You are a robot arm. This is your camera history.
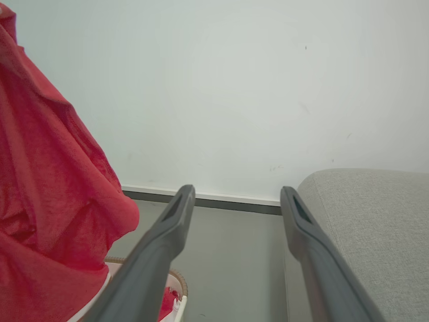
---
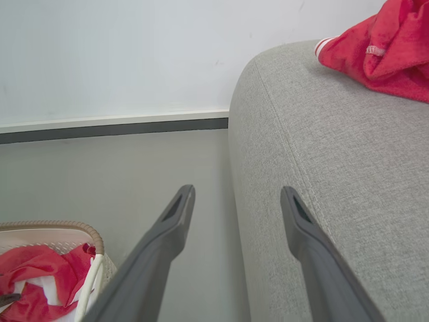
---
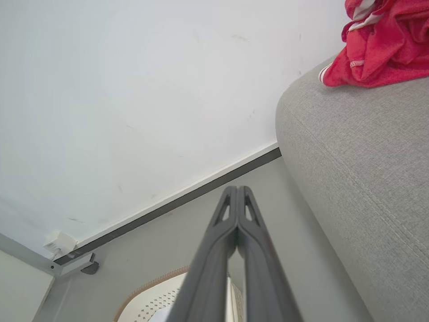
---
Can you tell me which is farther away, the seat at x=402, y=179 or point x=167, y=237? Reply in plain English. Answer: Looks like point x=167, y=237.
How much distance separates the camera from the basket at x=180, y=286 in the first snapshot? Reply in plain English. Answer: Depth: 43.8 cm.
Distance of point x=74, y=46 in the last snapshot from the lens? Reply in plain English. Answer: Around 62.4 cm.
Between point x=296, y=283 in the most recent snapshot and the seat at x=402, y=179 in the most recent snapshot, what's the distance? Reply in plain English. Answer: It's about 38.9 cm.
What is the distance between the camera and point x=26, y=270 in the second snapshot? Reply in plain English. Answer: About 33.2 cm from the camera.
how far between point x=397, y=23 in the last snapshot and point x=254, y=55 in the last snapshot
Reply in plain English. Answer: Close to 47.1 cm.
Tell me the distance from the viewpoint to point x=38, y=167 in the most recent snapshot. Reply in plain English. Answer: Its depth is about 81.0 cm.
